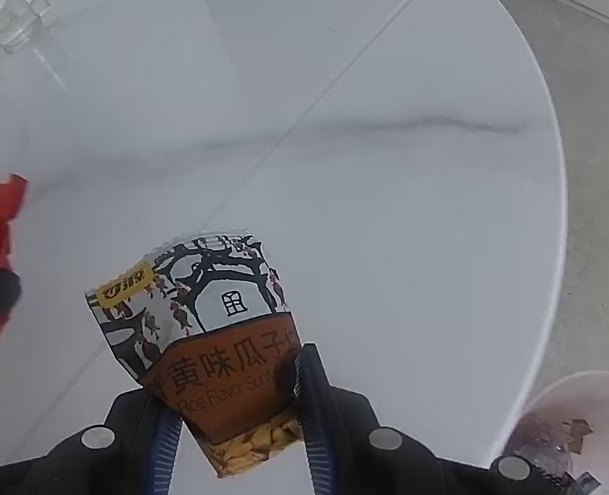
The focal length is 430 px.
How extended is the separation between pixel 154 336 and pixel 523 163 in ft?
0.946

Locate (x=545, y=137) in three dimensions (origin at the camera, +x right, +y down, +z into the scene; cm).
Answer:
(19.2, -8.5, 29.4)

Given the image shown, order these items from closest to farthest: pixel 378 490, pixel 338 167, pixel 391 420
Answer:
pixel 378 490, pixel 391 420, pixel 338 167

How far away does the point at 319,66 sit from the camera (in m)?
0.366

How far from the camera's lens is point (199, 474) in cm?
23.1

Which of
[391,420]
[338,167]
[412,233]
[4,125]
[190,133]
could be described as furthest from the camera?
[4,125]

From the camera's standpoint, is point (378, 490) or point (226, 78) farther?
point (226, 78)

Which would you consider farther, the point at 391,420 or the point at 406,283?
the point at 406,283

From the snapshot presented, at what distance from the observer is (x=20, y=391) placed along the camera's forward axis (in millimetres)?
273

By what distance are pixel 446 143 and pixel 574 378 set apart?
32.9cm

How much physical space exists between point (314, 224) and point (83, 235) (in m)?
0.194

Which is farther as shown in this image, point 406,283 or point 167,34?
point 167,34

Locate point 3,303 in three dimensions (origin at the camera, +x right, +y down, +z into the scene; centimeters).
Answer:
(-11.8, 2.3, 14.0)

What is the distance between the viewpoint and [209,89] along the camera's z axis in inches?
14.93

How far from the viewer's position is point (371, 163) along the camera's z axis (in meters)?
0.310

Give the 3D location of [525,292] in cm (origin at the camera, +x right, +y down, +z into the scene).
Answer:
(14.1, 2.8, 24.8)

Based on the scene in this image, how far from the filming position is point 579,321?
921 millimetres

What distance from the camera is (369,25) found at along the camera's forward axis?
15.09 inches

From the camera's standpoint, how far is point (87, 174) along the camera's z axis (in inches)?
14.19

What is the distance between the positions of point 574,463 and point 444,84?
59.6 centimetres

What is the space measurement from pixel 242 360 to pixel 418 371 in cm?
16.7

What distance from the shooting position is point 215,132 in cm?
35.1

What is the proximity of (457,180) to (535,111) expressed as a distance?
0.106 meters
